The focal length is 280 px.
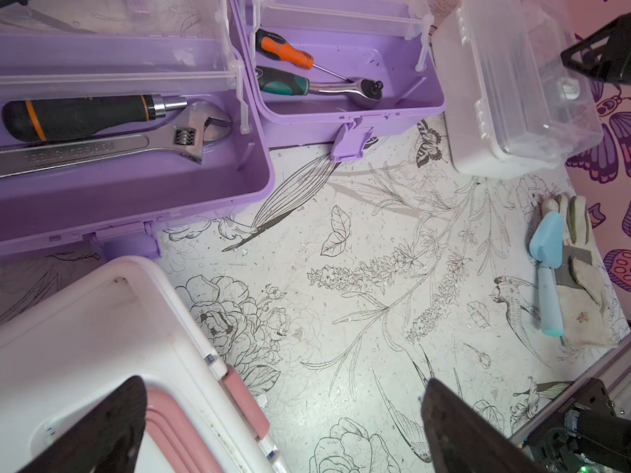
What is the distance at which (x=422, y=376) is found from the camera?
379mm

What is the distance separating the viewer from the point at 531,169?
0.489 meters

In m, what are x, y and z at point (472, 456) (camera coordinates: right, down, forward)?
(0.039, 0.052, 0.077)

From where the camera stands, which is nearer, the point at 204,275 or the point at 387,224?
the point at 204,275

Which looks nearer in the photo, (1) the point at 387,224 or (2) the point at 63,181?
(2) the point at 63,181

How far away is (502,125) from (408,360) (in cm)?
33.0

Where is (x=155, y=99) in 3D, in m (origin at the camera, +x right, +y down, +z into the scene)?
(-0.164, -0.131, 0.273)

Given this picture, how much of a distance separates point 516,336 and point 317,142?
408 millimetres

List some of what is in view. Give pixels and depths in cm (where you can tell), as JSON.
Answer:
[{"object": "pink handle", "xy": [185, 442], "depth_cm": 15.0}, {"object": "white toolbox", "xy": [508, 116]}, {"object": "glove", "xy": [579, 257], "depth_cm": 57.3}]

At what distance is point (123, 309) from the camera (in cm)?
14.5

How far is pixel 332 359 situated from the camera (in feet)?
1.078

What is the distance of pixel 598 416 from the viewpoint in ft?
1.493

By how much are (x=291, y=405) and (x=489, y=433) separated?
0.868 feet

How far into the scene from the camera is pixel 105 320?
14.1cm

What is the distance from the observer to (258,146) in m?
0.269

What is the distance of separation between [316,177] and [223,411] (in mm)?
270

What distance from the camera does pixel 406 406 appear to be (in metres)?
0.360
